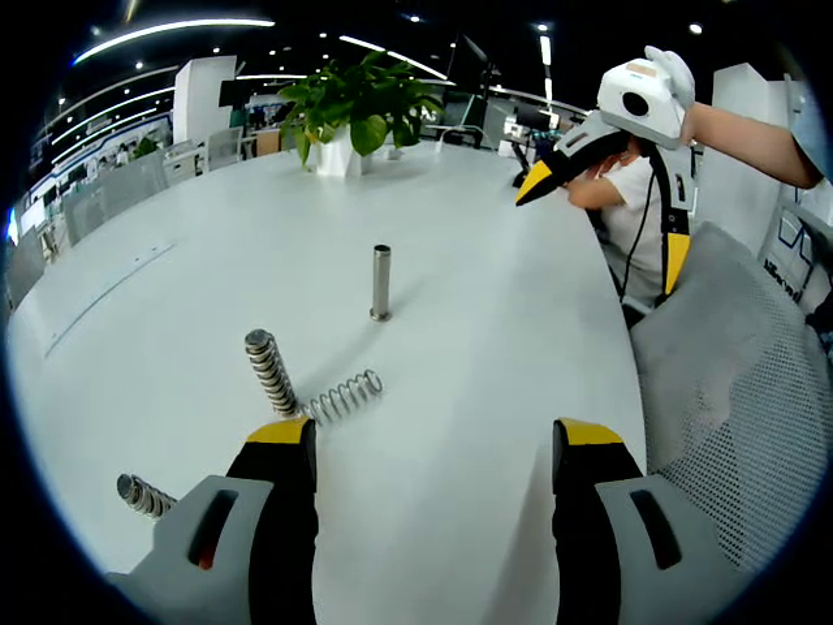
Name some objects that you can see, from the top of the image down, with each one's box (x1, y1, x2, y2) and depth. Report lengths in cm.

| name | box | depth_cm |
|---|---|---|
| green potted plant | [280, 52, 443, 176] | 42.0 |
| black monitor | [515, 107, 551, 132] | 399.0 |
| gray mesh chair | [206, 128, 242, 172] | 188.7 |
| metal pin | [370, 245, 392, 322] | 20.5 |
| metal spring | [245, 329, 298, 418] | 10.3 |
| metal spring | [301, 370, 383, 424] | 14.8 |

